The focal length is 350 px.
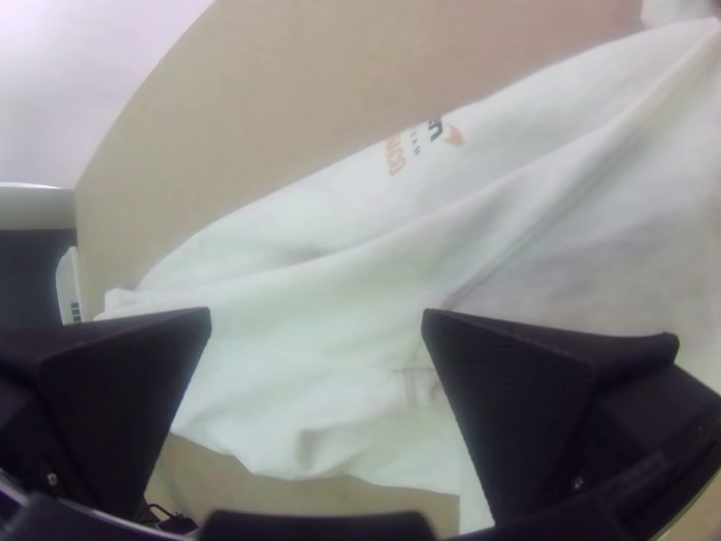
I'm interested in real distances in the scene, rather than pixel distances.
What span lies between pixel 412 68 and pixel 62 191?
1.173m

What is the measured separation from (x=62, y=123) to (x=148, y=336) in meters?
0.756

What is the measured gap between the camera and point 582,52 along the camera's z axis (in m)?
0.119

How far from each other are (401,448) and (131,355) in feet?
0.536

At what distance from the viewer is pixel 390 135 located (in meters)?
0.180

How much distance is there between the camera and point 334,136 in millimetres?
198

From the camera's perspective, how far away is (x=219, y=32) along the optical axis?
24.6 centimetres

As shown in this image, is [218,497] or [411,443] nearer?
[411,443]

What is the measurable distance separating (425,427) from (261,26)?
1.009ft

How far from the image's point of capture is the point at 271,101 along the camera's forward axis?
0.725 ft

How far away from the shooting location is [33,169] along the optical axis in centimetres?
58.0

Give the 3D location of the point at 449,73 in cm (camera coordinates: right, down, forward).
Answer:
(5.0, -10.2, 15.7)

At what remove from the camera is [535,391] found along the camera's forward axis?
0.193ft

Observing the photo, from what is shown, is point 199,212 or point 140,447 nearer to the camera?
point 140,447

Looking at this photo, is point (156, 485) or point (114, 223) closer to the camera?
point (114, 223)

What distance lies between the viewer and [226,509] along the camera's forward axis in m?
0.325

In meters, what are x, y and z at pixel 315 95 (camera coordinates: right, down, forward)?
(-0.027, -0.113, 0.201)

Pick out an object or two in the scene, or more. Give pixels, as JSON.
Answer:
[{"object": "shirt", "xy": [318, 372]}]
